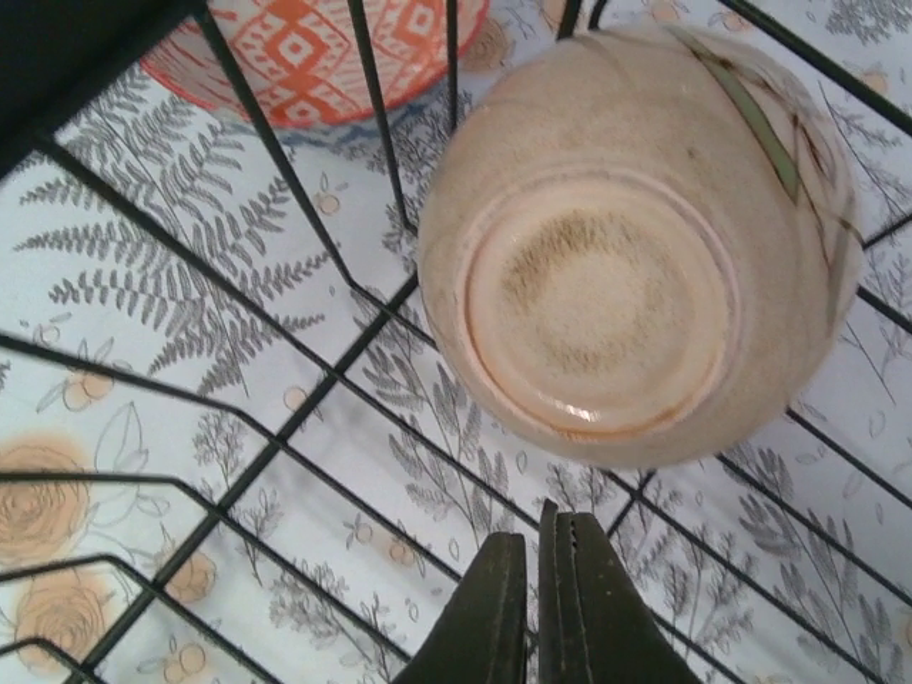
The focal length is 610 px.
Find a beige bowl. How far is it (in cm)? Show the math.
Pixel: (643, 252)
Endpoints: (435, 175), (844, 316)
Size in the image = sqrt((844 - 435)^2 + (316 - 175)^2) = 433 px
Real size ≈ 9.1 cm
Distance = focal length * real size / size in the image = 610 * 9.1 / 433 = 12.8 cm
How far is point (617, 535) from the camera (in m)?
0.212
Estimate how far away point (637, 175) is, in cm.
11.5
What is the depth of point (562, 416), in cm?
13.6
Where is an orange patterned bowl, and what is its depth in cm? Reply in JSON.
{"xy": [291, 36], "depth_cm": 23.0}
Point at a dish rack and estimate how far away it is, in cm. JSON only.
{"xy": [2, 91], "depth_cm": 6.8}
